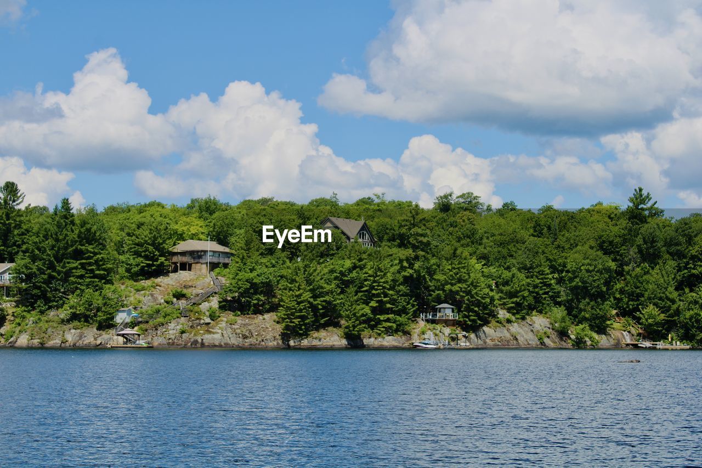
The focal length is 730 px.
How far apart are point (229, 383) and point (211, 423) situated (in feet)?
69.4

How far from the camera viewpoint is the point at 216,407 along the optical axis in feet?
185

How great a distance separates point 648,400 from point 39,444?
48590 millimetres

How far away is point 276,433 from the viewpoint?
46469 mm

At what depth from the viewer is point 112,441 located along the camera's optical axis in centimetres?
4359

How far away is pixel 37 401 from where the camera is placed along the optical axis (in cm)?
5844

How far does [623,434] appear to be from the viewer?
47.1m

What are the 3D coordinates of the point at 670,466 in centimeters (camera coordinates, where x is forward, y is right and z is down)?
(3856, 1697, 1235)

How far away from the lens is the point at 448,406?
5816 centimetres

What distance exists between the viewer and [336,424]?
49.8 m

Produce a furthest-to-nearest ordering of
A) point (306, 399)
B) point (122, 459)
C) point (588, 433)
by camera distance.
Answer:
1. point (306, 399)
2. point (588, 433)
3. point (122, 459)

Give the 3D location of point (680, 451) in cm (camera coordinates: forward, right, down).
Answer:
(4209, 1910, 1263)

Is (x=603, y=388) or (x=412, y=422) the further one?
(x=603, y=388)

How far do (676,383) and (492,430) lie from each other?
36.4m

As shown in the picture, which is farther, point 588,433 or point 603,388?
point 603,388

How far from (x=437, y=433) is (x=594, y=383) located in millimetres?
33849

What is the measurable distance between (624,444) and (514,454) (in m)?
7.90

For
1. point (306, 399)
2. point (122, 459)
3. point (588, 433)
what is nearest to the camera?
point (122, 459)

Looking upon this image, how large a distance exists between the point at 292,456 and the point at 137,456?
333 inches

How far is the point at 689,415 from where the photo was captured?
5500 centimetres

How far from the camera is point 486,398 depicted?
6259 centimetres

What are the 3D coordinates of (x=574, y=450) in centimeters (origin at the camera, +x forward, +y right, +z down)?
(4234, 1304, 1261)

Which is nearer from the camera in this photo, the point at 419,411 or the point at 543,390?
the point at 419,411
